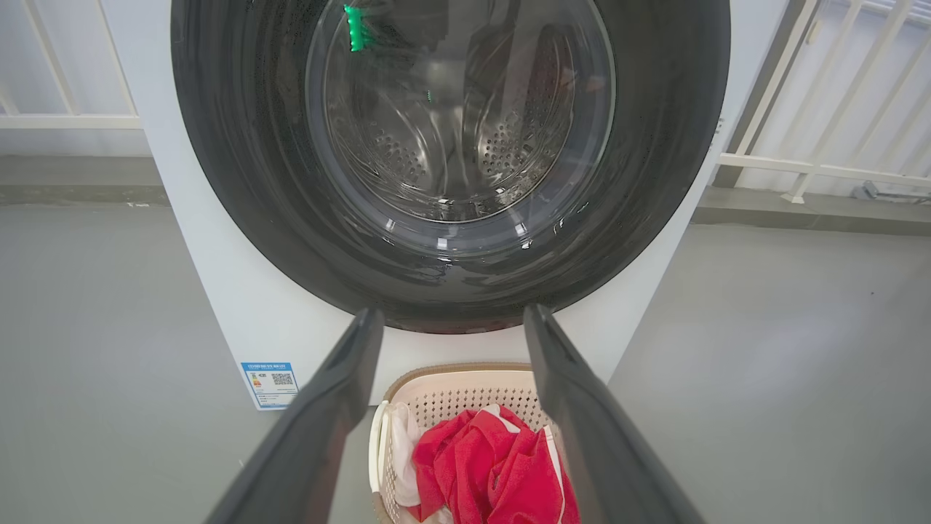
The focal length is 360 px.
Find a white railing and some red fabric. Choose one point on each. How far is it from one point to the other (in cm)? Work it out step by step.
White railing: pixel (825, 121), depth ≈ 124.6 cm
Red fabric: pixel (486, 474), depth ≈ 46.2 cm
Offset in the image plane ≈ 155.8 cm
Depth offset = 124.6 − 46.2 = 78.4 cm
Distance = √(offset in the image plane² + depth offset²) = √(155.8² + 78.4²) = 174.4 cm
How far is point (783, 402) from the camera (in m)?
0.81
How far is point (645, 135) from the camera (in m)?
0.38
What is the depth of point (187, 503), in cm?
46.6
